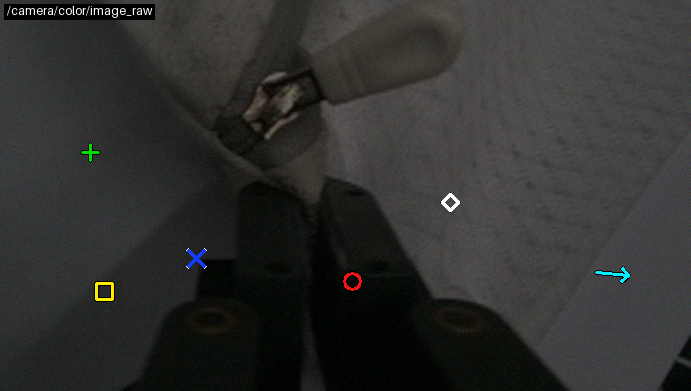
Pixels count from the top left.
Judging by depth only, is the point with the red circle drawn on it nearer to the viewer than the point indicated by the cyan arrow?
Yes.
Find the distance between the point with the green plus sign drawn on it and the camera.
Roughly 10 cm.
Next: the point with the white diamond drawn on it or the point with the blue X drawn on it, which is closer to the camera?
The point with the blue X drawn on it.
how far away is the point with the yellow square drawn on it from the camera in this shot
Roughly 10 cm.
